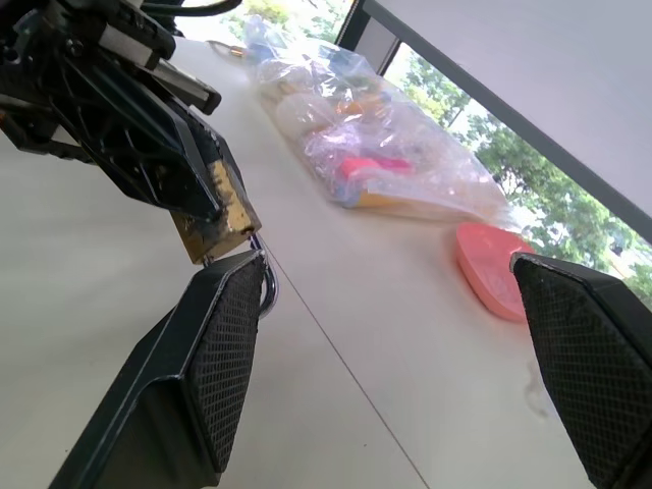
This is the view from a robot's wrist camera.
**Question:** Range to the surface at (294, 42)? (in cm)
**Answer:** I'd say 60.5 cm.

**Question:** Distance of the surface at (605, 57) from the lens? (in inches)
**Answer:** 22.6 in or so.

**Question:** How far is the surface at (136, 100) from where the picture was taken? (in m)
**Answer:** I'd say 0.109 m.

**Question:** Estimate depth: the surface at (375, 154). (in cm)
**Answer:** That's 48.2 cm.

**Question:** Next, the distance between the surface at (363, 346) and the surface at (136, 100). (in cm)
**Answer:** 26.1 cm or so.

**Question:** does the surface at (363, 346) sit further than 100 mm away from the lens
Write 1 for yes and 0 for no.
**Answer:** 1

